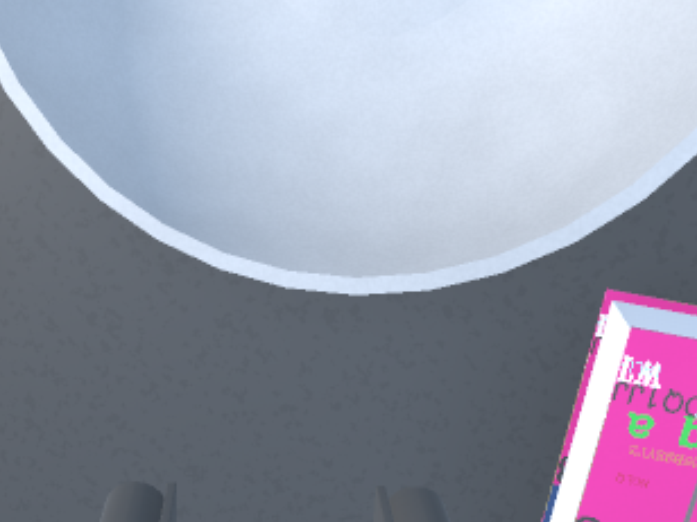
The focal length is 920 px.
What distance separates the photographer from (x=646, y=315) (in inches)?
7.52

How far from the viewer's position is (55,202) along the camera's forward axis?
0.207 m

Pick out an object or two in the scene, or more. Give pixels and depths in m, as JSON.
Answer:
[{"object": "bowl", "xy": [385, 5], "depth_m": 0.187}]

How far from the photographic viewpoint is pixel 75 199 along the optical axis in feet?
0.678

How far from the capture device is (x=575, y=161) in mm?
164

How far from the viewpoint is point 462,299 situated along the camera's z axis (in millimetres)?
203

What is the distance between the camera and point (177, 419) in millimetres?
216

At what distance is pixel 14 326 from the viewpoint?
0.215 m

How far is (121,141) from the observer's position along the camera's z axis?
6.58 inches
